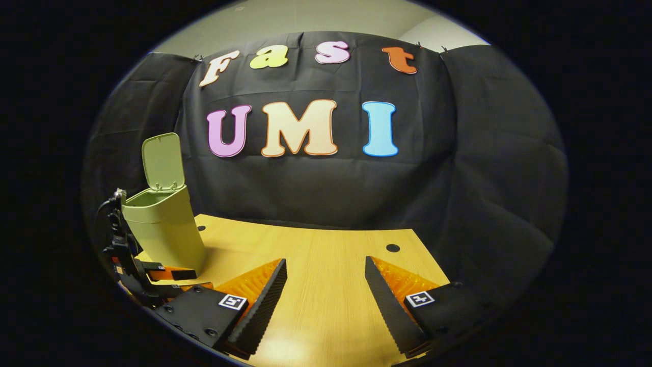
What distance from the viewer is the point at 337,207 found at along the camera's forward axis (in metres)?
0.762

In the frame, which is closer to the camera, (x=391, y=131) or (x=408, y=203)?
(x=391, y=131)

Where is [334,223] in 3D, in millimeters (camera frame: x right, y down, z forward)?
(66, 126, 796)

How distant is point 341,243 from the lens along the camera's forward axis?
0.582 meters

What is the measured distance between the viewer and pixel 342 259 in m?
0.494

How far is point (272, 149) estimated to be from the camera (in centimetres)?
69.8

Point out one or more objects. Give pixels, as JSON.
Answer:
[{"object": "bin", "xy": [163, 227]}]

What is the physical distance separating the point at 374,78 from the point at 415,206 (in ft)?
2.413

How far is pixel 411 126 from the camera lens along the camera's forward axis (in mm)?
605

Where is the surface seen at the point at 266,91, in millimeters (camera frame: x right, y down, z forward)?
(-265, -596, 625)

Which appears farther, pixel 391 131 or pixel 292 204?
pixel 292 204

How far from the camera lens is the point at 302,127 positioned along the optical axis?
25.98 inches

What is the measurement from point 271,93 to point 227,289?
2.832ft

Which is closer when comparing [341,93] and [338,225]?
[341,93]

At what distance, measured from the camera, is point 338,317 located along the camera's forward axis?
0.281m

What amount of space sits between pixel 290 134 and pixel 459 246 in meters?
1.058

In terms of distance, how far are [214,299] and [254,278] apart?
0.149 ft

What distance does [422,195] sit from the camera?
2.347 ft
